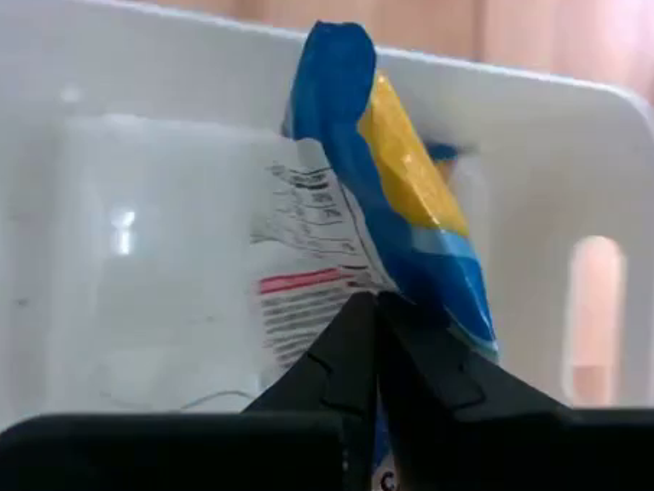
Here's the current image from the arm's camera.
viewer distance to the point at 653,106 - 9.0 inches
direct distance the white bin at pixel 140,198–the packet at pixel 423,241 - 4.9 inches
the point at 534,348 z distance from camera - 8.7 inches
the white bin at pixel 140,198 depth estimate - 6.8 inches
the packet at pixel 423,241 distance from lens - 3.4 inches
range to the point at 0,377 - 6.5 inches
